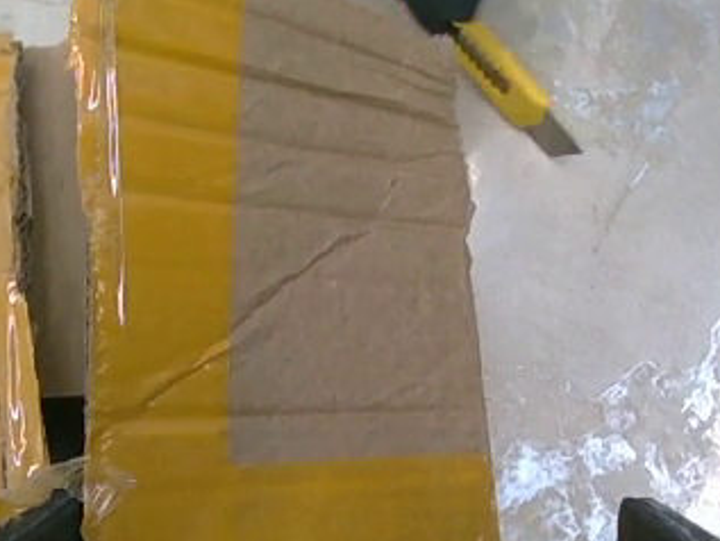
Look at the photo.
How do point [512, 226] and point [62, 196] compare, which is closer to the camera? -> point [62, 196]
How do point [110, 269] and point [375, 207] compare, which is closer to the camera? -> point [110, 269]
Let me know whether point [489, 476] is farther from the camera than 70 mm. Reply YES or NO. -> YES
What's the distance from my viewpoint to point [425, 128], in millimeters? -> 189
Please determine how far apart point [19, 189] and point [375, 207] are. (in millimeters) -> 73
